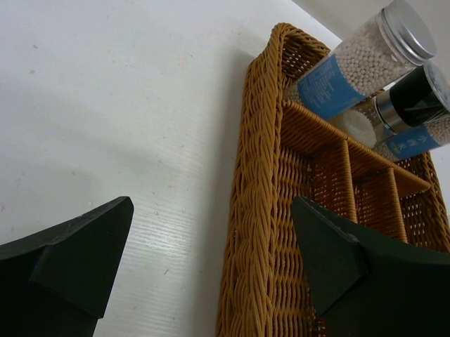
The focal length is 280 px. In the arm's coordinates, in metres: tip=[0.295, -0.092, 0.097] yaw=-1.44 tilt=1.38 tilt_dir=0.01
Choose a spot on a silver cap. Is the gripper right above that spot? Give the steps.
Silver cap: pixel (406, 31)
Where the gripper would land: (156, 234)
Offset right in the image ≈ 0.126 m
Offset up in the image ≈ 0.141 m
Image right, in the arm's axes = (cos(yaw), sin(yaw)) = (cos(-1.44), sin(-1.44)) = (0.130, -0.991)
Image up, in the arm's axes = (-sin(yaw), cos(yaw)) = (0.991, 0.130)
Move = offset right × image right + offset up × image up = 0.126 × (0.130, -0.991) + 0.141 × (0.991, 0.130) = (0.156, -0.107) m
New position = tip + move = (0.295, -0.092) + (0.156, -0.107) = (0.451, -0.199) m
Length of the move = √(0.156² + (-0.107)²) = 0.189 m
Lined up (within 0.02 m)? 0.189 ≥ 0.02, so no
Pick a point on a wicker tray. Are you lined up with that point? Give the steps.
Wicker tray: pixel (292, 154)
Where the gripper would land: (156, 234)
Offset right in the image ≈ 0.146 m
Offset up in the image ≈ 0.109 m
Image right, in the arm's axes = (cos(yaw), sin(yaw)) = (cos(-1.44), sin(-1.44)) = (0.130, -0.991)
Image up, in the arm's axes = (-sin(yaw), cos(yaw)) = (0.991, 0.130)
Move = offset right × image right + offset up × image up = 0.146 × (0.130, -0.991) + 0.109 × (0.991, 0.130) = (0.127, -0.131) m
New position = tip + move = (0.295, -0.092) + (0.127, -0.131) = (0.422, -0.223) m
Length of the move = √(0.127² + (-0.131)²) = 0.182 m
Lined up (within 0.02 m)? 0.182 ≥ 0.02, so no
